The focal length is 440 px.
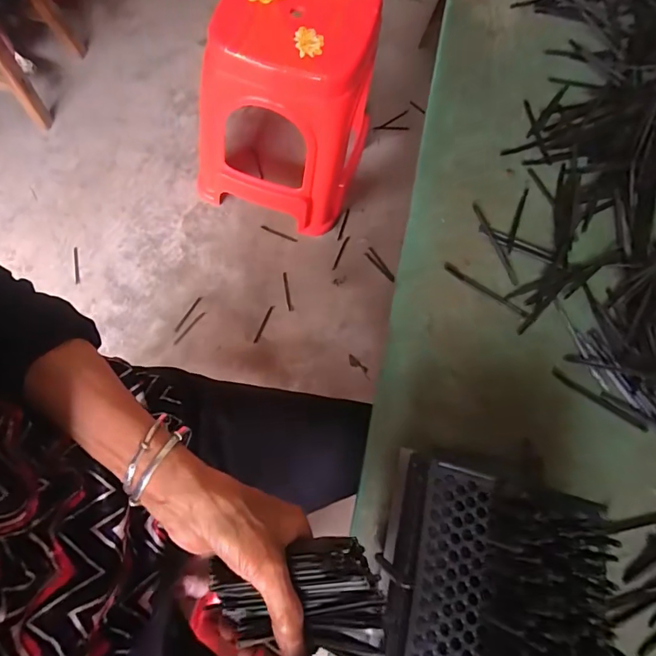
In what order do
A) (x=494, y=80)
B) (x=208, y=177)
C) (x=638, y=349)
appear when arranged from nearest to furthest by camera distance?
(x=638, y=349) → (x=494, y=80) → (x=208, y=177)

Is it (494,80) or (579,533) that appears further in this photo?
(494,80)

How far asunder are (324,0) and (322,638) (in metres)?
0.927

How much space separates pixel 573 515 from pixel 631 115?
20.78 inches

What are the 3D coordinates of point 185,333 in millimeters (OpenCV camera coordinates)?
(-358, 8, 1049)

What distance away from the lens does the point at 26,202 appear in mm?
1094

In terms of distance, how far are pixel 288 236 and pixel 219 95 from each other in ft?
1.390

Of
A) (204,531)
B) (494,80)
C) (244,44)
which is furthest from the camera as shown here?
(244,44)

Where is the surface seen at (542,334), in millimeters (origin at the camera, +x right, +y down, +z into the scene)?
(227, 1, 533)

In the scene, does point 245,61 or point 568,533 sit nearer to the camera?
point 568,533

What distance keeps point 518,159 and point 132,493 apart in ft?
1.869

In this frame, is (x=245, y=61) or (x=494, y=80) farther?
(x=245, y=61)

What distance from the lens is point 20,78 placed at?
1.004m

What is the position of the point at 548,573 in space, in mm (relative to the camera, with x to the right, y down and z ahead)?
(144, 163, 351)

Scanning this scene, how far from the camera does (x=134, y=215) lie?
1116 mm

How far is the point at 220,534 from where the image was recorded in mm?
296

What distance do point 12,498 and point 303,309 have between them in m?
0.887

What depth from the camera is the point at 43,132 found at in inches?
44.84

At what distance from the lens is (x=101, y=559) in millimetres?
346

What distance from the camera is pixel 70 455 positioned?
35.3 cm

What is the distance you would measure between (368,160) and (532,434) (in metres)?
0.957

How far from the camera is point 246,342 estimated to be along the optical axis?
107.3 cm

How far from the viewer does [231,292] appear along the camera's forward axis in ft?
3.556
